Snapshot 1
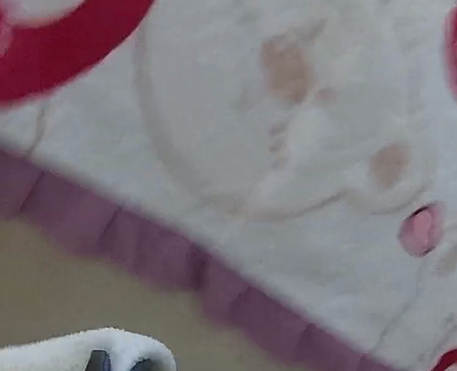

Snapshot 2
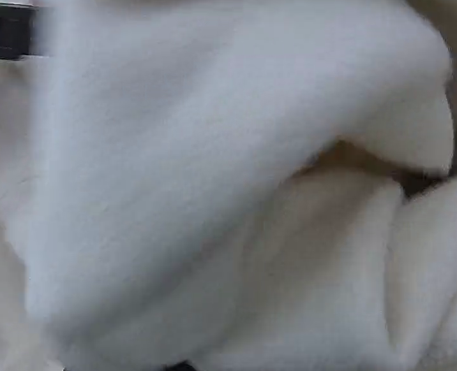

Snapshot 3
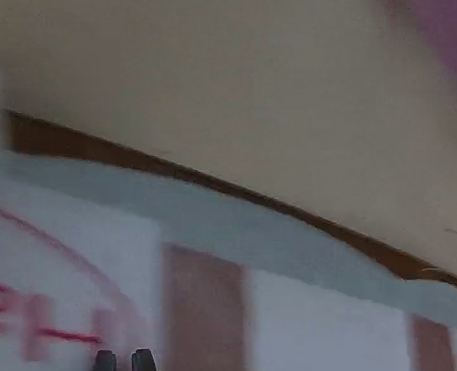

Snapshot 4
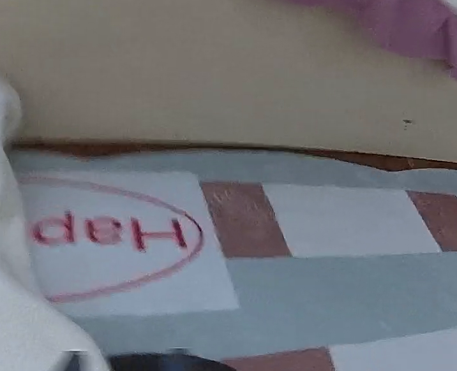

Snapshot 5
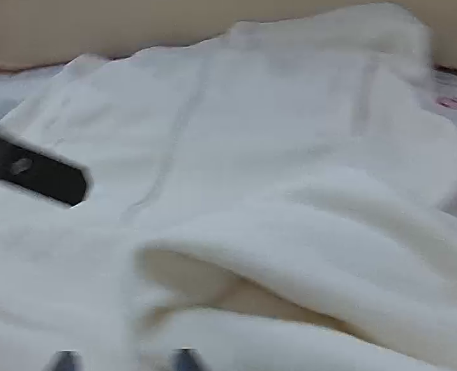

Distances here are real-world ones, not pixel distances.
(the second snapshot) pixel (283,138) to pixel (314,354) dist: 0.044 metres
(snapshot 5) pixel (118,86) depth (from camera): 0.533 metres
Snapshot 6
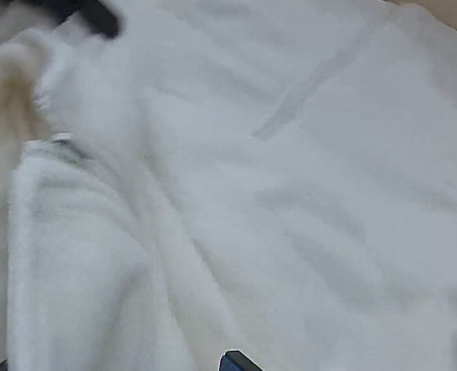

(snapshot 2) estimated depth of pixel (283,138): 0.078 metres
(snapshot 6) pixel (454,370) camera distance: 0.249 metres
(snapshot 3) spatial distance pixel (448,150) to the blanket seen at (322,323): 0.099 metres
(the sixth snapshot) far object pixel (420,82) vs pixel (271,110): pixel (420,82)
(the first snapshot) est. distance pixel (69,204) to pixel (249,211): 0.126 metres
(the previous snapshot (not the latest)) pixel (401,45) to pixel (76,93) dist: 0.369 metres
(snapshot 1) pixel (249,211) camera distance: 0.342 metres
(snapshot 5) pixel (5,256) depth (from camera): 0.338 metres
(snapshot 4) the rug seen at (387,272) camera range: 0.291 metres
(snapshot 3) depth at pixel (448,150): 0.202 metres
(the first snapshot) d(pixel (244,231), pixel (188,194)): 0.051 metres
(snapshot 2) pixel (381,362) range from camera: 0.090 metres
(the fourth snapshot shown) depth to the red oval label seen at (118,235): 0.257 metres
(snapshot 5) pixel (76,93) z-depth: 0.535 metres
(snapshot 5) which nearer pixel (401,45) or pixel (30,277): pixel (30,277)
